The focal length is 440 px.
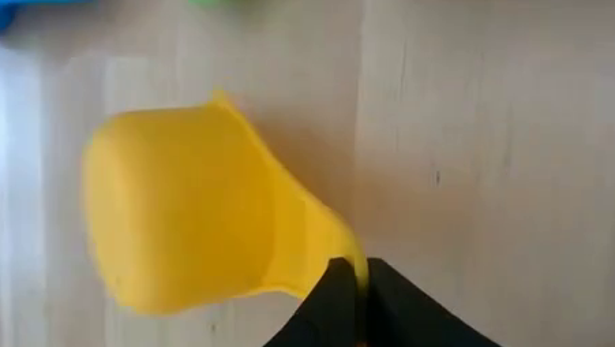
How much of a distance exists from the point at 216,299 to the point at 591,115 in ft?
0.476

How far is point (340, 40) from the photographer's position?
0.185m

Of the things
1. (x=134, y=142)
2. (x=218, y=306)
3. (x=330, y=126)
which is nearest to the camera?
(x=134, y=142)

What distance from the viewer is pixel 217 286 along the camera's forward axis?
0.493 feet

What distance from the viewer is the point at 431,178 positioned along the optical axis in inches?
6.77

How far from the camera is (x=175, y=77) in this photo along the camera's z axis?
0.721ft

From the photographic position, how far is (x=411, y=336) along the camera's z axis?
0.215 feet

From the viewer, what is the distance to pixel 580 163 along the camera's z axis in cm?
15.2

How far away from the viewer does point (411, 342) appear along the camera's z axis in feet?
0.211

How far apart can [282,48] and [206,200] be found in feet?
0.280

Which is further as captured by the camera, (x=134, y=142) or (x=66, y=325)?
(x=66, y=325)

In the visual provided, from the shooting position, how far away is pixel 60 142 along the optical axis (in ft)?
0.832

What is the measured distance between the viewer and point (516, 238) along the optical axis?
16.0 centimetres

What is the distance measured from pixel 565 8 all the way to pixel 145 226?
158mm

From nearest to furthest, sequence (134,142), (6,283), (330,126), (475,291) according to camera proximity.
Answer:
(134,142)
(475,291)
(330,126)
(6,283)

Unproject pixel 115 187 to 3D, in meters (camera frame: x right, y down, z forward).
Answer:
(-0.062, 0.005, 0.144)

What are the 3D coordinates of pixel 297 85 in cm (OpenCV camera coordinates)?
(-0.4, -3.8, 19.4)

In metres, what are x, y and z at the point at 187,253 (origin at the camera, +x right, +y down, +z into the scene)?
(-0.038, 0.026, 0.141)

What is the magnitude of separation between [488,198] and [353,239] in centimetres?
8.1

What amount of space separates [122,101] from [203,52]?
0.056 metres

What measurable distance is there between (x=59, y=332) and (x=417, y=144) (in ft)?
0.774

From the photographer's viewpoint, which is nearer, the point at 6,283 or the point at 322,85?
the point at 322,85

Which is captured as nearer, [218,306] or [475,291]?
[475,291]
